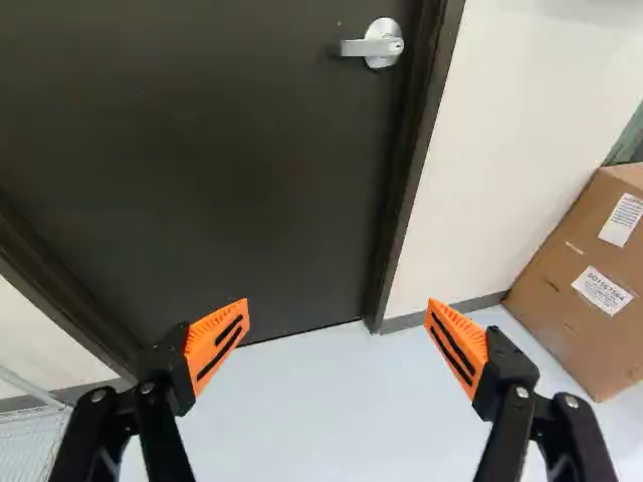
(1) I'd like to know which is nearer the camera: the surface at x=383, y=21 or the surface at x=510, y=273. Answer in a sentence.
Solution: The surface at x=383, y=21 is nearer the lens.
(2) Which is further off, the surface at x=219, y=410 or the surface at x=312, y=466? Tell me briefly.
Solution: The surface at x=219, y=410, by depth.
(3) For this image, determine the depth of the surface at x=162, y=240. Answer in a sentence.
Solution: I'd say 25.4 in.
(4) The surface at x=413, y=461 is how far from the surface at x=383, y=21? Answer in a sentence.
Solution: My estimate is 44.5 in.
(5) Please tell me the depth of the surface at x=244, y=465 as seen from the camera. Tell me briefly.
Solution: Looks like 27.7 in.
(6) What distance separates the surface at x=413, y=461 from the camera? Tell me briefly.
Solution: About 28.2 in.
